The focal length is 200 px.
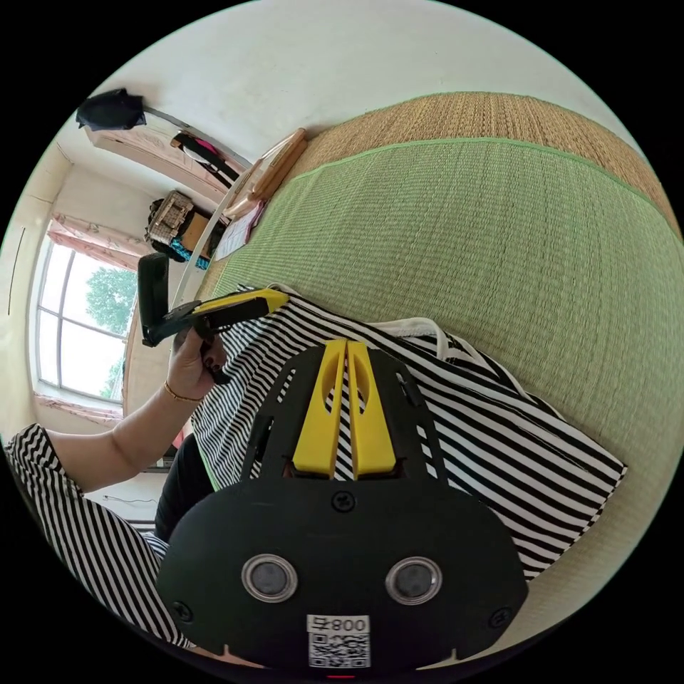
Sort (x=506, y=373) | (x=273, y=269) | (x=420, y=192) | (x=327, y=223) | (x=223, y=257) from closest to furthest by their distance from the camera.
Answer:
(x=506, y=373) < (x=420, y=192) < (x=327, y=223) < (x=273, y=269) < (x=223, y=257)

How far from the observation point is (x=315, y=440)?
6.7cm

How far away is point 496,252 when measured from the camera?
152 mm

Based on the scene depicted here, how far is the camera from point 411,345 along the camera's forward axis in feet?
0.61

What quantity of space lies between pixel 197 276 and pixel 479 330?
3.38 metres

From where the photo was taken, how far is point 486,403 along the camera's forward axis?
0.13 meters

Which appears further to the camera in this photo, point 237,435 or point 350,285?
point 237,435

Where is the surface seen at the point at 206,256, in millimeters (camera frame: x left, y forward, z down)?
(1751, 1985, -1142)

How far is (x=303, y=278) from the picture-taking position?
0.32 m

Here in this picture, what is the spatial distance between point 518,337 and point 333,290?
22.9cm

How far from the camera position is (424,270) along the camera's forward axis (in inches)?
7.81

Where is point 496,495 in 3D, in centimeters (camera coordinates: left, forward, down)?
(-11.9, 10.5, 11.7)

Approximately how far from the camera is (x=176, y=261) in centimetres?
202.0

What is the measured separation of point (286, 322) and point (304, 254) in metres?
0.13

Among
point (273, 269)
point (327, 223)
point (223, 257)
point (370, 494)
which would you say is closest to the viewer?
point (370, 494)

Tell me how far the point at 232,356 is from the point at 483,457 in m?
0.46

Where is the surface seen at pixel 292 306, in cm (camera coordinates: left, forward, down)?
(8.7, 31.0, -6.6)

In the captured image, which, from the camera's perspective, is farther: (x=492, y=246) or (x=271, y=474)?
(x=492, y=246)

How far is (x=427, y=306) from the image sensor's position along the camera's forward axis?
0.19m

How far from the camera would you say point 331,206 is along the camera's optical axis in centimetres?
32.4

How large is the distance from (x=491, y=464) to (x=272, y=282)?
0.43m

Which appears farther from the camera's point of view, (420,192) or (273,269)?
(273,269)

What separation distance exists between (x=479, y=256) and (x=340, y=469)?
0.27m
